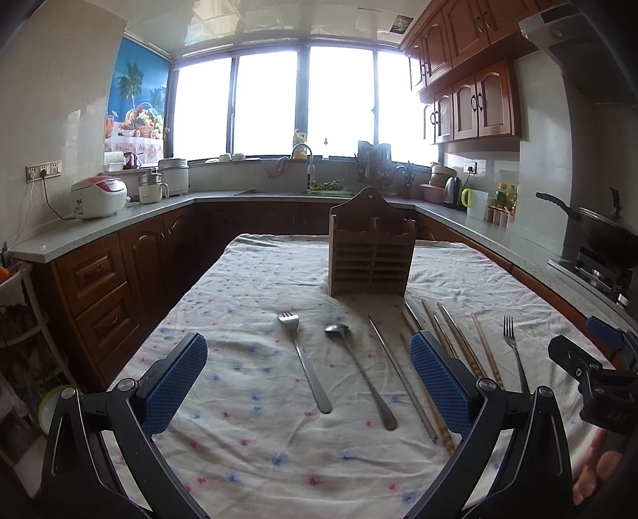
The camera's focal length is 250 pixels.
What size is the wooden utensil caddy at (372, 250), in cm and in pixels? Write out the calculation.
Actual span ~ 19.0 cm
Endpoints: (372, 292), (373, 188)
Apparent span = sqrt((373 - 372)**2 + (292 - 188)**2) = 104 px
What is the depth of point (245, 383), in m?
0.233
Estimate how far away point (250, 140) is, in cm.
201.4
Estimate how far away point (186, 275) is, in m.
1.464
